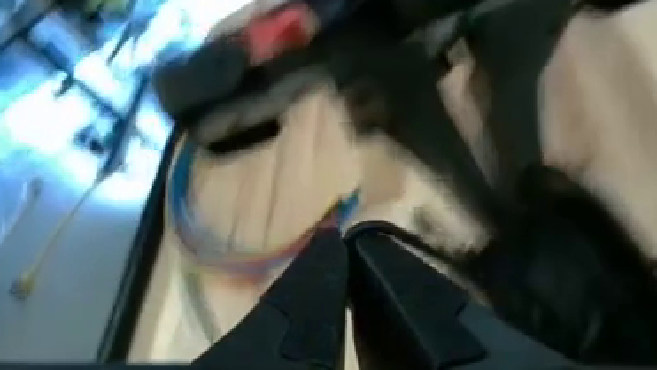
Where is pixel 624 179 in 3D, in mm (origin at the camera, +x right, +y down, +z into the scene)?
(165, -3, 333)

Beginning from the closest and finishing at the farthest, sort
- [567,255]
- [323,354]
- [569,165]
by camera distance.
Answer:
[323,354] < [567,255] < [569,165]

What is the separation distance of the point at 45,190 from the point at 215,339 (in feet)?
10.523

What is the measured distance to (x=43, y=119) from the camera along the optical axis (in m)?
3.891

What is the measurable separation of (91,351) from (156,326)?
175.5cm

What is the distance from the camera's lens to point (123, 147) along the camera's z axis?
2962mm

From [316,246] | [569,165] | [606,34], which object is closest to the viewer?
[316,246]

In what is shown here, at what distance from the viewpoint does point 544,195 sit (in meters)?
0.169

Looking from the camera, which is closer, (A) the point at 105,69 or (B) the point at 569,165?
(B) the point at 569,165

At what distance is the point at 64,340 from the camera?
2183 millimetres

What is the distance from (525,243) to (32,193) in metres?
3.663

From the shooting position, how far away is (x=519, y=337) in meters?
0.066

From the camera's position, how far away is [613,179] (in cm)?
33.7

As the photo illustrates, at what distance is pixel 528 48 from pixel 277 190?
36.1 centimetres

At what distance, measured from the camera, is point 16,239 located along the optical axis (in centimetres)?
305.0

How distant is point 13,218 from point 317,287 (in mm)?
3697

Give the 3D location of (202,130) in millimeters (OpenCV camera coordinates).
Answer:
(-43, -19, 191)

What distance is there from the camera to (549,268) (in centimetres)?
15.8

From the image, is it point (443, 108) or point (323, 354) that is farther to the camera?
point (443, 108)

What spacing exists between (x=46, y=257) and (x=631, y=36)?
2846 millimetres

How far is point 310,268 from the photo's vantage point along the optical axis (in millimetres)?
85

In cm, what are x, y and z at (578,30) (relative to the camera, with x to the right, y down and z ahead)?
(17.8, -11.1, 41.8)
